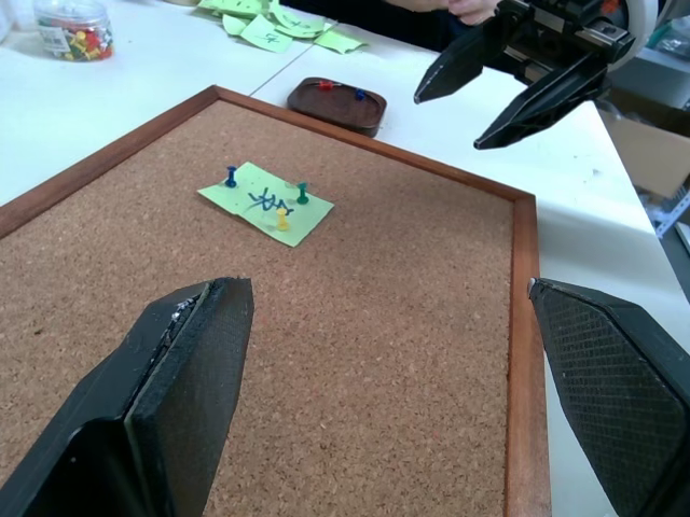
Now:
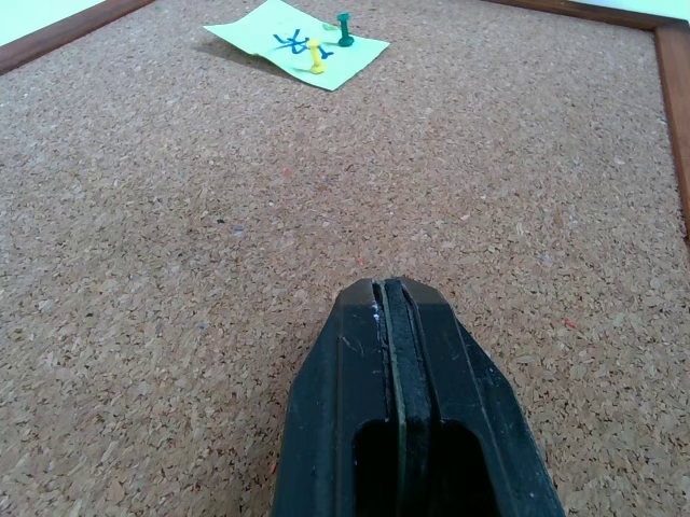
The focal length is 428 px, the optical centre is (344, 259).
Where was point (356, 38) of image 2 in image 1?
[310, 196]
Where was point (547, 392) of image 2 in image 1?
[418, 479]
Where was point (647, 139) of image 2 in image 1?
[496, 297]
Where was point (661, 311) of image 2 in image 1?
[486, 426]
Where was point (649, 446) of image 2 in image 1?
[467, 509]
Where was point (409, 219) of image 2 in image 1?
[344, 359]
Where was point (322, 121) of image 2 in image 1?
[287, 274]
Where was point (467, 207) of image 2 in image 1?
[380, 350]
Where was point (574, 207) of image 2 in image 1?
[445, 351]
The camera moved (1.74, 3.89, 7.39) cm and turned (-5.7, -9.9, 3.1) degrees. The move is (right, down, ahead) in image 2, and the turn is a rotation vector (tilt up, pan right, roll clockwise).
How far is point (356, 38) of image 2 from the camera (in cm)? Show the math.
Match in image 1: (310, 196)
Lens distortion: small
Without the rotation = (310, 196) rotated by (5.7, 9.9, -3.1) degrees = (380, 152)
Disparity in y = 152 − 38 = 114 px
Pixels from centre = 152 − 259 = -107 px
Depth = (focal length × move down − pixels from centre × move ahead) ÷ disparity = (428 × 3.89 − (-107) × 7.39) ÷ 114 = (1664.92 − (-790.73)) ÷ 114 = 2455.65 ÷ 114 = 21.5 cm
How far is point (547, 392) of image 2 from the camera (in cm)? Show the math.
Match in image 1: (418, 479)
Lens distortion: small
Without the rotation = (418, 479) rotated by (5.7, 9.9, -3.1) degrees = (503, 430)
Disparity in x = 503 − 547 = -44 px
Pixels from centre = 503 − 344 = 159 px
Depth = (focal length × move right − pixels from centre × move ahead) ÷ disparity = (428 × 1.74 − 159 × 7.39) ÷ (-44) = (744.72 − 1175.01) ÷ (-44) = -430.29 ÷ (-44) = 9.8 cm
